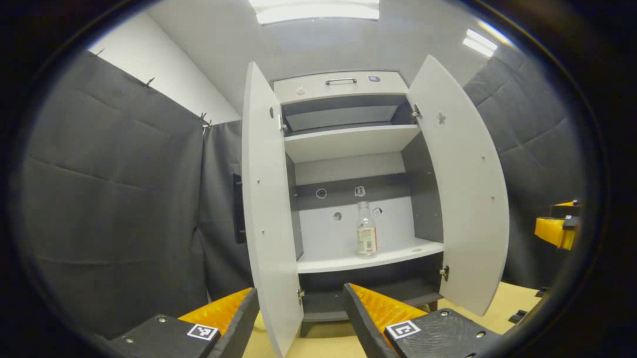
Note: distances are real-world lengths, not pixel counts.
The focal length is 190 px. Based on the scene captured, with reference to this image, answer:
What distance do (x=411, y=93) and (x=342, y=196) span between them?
563 millimetres

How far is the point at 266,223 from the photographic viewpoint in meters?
0.335

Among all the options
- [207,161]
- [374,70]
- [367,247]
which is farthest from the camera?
[207,161]

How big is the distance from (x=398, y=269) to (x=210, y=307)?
0.812 m

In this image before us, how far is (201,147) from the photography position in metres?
1.252

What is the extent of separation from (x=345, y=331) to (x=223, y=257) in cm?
86.3

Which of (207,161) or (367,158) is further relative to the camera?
(207,161)

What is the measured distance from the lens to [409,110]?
2.039 feet

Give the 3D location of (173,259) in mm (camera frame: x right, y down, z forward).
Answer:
(-783, 486, 710)

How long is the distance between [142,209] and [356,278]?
1092mm

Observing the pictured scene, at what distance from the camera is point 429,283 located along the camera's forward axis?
0.520 meters

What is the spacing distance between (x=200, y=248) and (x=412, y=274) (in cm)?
121.7

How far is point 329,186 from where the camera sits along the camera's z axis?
828 mm

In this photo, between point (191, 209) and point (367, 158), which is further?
point (191, 209)

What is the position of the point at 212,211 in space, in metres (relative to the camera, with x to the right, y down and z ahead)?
(-0.684, 0.228, 1.064)

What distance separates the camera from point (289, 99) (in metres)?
0.648

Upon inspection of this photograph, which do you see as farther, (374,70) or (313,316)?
(374,70)

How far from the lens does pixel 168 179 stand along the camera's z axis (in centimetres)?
85.4

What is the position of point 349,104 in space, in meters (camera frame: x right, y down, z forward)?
(0.126, -0.337, 0.693)

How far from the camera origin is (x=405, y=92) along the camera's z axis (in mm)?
608

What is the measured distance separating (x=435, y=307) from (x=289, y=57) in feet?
9.715

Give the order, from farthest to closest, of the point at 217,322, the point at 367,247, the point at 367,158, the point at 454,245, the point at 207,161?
the point at 207,161
the point at 367,158
the point at 367,247
the point at 454,245
the point at 217,322

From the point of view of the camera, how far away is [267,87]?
47.7 cm
